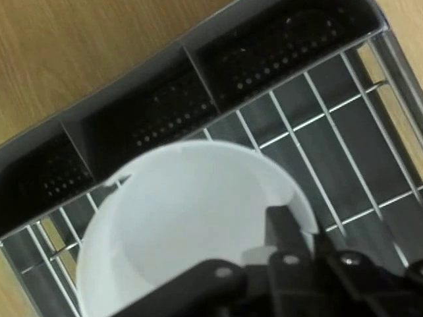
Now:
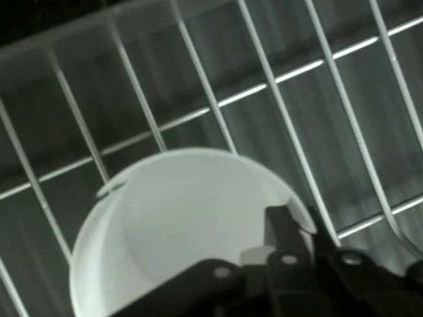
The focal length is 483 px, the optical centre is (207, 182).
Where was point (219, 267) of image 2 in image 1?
on the gripper
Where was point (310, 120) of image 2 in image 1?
hidden
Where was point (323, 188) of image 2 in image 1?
hidden
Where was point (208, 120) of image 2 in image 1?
hidden
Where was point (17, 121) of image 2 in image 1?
[95, 196]
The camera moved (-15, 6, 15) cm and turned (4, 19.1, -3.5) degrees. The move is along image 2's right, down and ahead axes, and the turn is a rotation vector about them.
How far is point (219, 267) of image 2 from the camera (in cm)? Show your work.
In image 1: it moves with the camera, so can't triangulate
Depth by eye ≈ 12.1 cm
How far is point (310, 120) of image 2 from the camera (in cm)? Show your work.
In image 1: hidden, so can't triangulate
Depth by eye ≈ 24.6 cm
